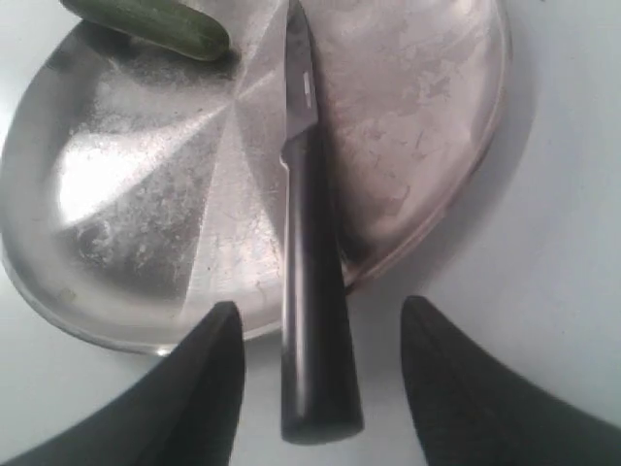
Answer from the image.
lateral delta fingertips to the plate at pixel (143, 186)
Answer in millimeters. Say it as you would aloud.
=> eighty-five millimetres left
lateral delta fingertips to the vegetable
Answer in millimeters. Say it as you would aloud.
=> eighty-two millimetres left
The plate — depth in millimeters? Say it as you would aloud.
=> two hundred forty-six millimetres
Measured only along the gripper's pointing direction, how far away from the fingertips is the vegetable in millimeters? Say it as you would aloud.
=> two hundred two millimetres
From the end effector's own viewpoint, up or down to point at the vegetable?
=> up
